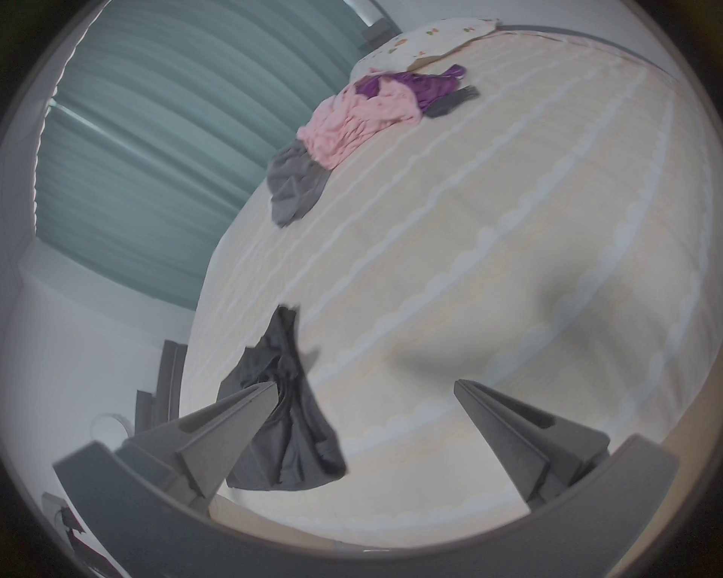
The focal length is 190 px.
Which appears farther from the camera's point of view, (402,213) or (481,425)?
(402,213)

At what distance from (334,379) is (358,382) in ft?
0.10

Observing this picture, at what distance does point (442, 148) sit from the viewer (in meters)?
0.20

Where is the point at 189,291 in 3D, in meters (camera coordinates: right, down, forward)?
(-2.045, 0.019, 1.856)

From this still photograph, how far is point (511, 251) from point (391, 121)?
34.0cm

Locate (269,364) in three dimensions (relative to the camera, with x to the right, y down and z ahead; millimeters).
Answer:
(-104, 84, 200)

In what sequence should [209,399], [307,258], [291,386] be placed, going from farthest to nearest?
[209,399] → [307,258] → [291,386]

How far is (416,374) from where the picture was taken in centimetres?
13.7

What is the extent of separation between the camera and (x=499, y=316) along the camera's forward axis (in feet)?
0.38

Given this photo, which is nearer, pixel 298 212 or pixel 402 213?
pixel 402 213

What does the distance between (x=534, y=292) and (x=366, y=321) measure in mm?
139

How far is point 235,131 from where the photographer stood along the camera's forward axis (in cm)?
96.5

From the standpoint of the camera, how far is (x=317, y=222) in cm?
31.4

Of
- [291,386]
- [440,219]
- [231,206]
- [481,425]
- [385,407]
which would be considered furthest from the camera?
[231,206]

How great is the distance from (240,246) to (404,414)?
749 mm

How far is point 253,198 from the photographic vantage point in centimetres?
97.1

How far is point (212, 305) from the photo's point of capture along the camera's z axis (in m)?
0.63

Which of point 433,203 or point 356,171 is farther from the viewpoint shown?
point 356,171

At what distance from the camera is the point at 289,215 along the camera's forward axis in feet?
1.18

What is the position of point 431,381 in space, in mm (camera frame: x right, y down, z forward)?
(50, 66, 128)

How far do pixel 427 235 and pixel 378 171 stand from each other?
15.9 centimetres

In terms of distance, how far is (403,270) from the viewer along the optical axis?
0.581 ft

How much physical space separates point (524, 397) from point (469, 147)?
0.25 m
